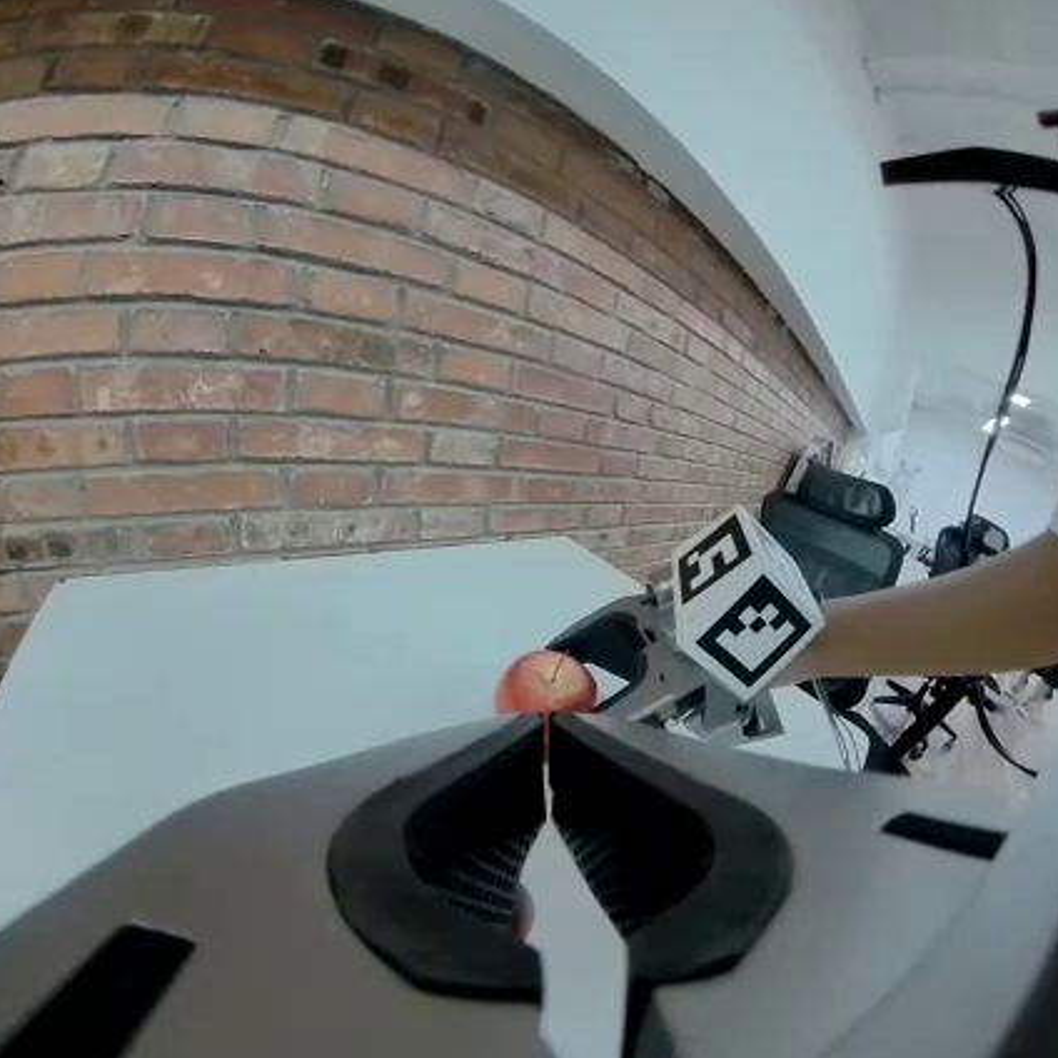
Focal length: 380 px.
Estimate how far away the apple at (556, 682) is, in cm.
27.6
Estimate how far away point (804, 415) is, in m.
1.491
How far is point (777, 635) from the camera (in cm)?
18.1
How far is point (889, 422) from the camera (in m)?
2.242
